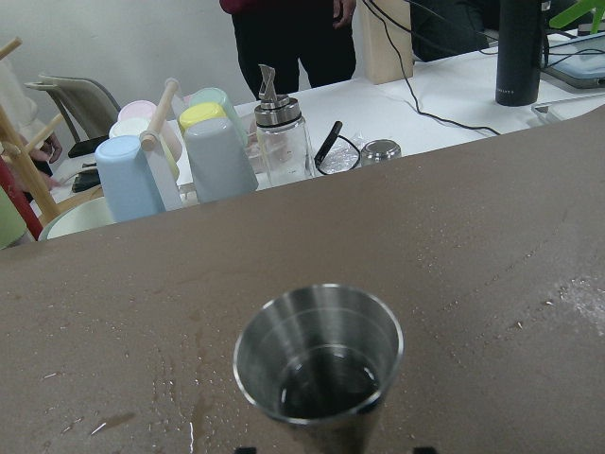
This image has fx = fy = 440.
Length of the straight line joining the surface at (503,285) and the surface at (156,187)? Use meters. 0.368 m.
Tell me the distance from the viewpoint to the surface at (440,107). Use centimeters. 84.2 cm.
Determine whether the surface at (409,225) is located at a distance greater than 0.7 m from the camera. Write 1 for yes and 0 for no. 0
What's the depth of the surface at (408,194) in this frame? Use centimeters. 40.1 cm.
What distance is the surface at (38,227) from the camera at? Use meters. 0.596 m.
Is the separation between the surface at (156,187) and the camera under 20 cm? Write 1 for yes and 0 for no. 0
